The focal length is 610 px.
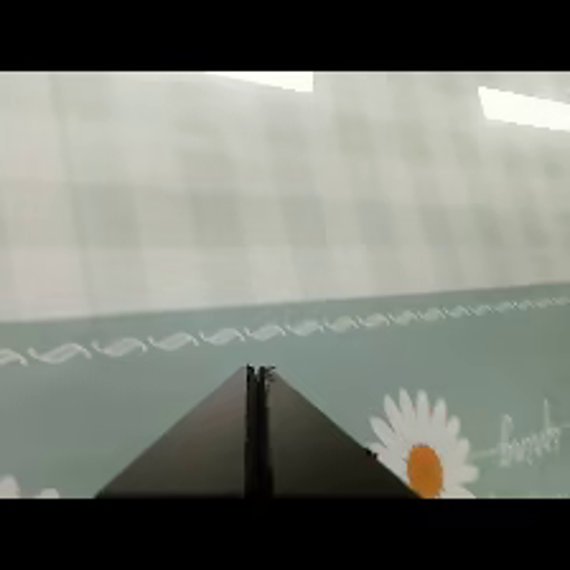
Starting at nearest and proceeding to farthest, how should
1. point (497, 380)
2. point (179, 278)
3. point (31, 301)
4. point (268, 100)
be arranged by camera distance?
point (31, 301), point (179, 278), point (268, 100), point (497, 380)

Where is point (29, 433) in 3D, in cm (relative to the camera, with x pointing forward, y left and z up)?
(31.1, 12.0, -7.1)

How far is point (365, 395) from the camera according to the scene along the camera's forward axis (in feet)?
1.46

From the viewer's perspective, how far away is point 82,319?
34.2 centimetres

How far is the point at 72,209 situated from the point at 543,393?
44.9 centimetres

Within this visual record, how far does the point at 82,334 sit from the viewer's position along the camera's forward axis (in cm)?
34.0

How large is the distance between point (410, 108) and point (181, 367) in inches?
13.60

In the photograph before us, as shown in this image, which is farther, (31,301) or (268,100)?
(268,100)

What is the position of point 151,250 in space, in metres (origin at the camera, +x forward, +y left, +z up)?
(0.377, 0.070, 0.027)

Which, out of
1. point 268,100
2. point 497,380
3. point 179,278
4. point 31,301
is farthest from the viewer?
point 497,380

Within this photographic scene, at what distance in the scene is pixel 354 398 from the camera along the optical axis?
439 mm

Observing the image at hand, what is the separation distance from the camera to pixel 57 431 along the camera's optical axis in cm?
31.9

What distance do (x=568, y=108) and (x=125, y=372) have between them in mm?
660

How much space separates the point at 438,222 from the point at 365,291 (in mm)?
124

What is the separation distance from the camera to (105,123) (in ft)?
1.24

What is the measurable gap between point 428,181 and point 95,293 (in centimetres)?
33.4

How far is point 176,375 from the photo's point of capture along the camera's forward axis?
366 millimetres

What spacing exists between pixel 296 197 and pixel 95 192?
0.509 ft

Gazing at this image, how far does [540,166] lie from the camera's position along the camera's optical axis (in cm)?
67.4

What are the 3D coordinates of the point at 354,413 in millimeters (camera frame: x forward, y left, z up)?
(436, -64, -85)

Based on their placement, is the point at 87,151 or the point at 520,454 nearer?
the point at 87,151

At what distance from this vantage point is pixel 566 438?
56.8 centimetres

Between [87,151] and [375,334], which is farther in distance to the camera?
[375,334]
